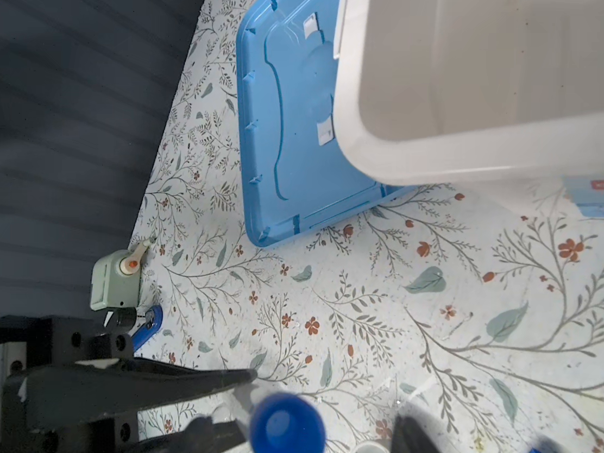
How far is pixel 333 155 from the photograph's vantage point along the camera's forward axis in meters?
0.372

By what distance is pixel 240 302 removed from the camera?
0.433m

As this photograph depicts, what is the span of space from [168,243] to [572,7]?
537mm

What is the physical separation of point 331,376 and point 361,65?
26.2 cm

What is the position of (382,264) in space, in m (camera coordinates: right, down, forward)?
(0.070, 0.031, 0.318)

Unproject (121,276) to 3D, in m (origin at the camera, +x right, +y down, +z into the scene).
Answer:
(-0.285, 0.075, 0.582)

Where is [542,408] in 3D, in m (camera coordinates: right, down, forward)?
(0.149, 0.105, 0.224)

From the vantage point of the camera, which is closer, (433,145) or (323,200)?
(433,145)

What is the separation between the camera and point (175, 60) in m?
0.698

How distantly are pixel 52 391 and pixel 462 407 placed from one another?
244 millimetres

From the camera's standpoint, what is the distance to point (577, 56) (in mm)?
246

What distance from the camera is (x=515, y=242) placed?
0.252m

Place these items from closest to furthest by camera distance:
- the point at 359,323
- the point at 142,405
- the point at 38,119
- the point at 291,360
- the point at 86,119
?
the point at 142,405
the point at 359,323
the point at 291,360
the point at 38,119
the point at 86,119

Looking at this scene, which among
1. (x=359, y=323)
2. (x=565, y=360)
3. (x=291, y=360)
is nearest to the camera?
(x=565, y=360)

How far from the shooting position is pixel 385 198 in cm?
31.0

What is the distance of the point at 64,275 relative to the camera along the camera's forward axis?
654 millimetres

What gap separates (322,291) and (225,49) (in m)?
0.410

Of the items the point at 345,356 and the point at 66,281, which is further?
the point at 66,281

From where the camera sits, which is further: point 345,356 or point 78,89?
point 78,89

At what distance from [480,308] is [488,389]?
5.0 cm

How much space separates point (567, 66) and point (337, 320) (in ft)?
0.830

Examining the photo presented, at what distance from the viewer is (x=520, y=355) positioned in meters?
0.237

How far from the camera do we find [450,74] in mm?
197
